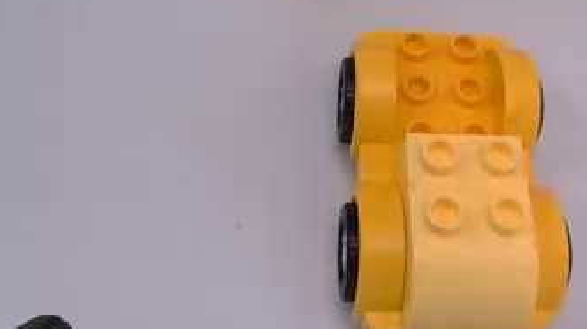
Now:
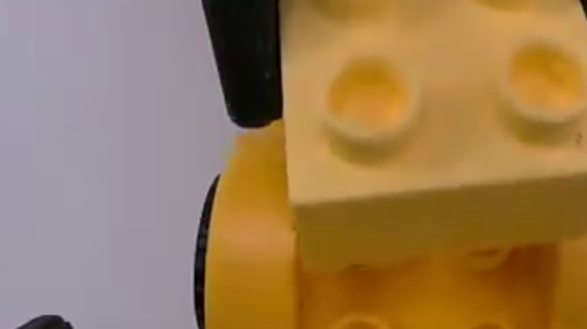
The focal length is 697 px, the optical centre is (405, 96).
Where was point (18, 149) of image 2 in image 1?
[200, 55]
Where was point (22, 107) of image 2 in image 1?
[195, 30]
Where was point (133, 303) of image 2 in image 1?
[286, 135]
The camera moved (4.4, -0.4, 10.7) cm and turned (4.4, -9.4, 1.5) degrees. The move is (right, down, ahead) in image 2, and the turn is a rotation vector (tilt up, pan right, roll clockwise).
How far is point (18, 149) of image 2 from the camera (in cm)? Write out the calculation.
In image 1: (200, 55)
Lens distortion: small
Without the rotation = (200, 55) rotated by (-4.4, 9.4, -1.5) degrees = (319, 113)
Parallax in x = 319 - 18 = 301 px
Pixels from centre = 319 - 405 = -86 px
Depth = (focal length · move right - pixels from centre · move ahead) / parallax = (697 · 4.4 - (-86) · 10.7) / 301 = (3066.8 - (-920.2)) / 301 = 3987 / 301 = 13.2 cm
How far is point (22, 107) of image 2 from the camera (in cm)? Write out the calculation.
In image 1: (195, 30)
Lens distortion: small
Without the rotation = (195, 30) rotated by (-4.4, 9.4, -1.5) degrees = (315, 89)
Parallax in x = 315 - 22 = 293 px
Pixels from centre = 315 - 405 = -90 px
Depth = (focal length · move right - pixels from centre · move ahead) / parallax = (697 · 4.4 - (-90) · 10.7) / 293 = (3066.8 - (-963)) / 293 = 4029.8 / 293 = 13.8 cm
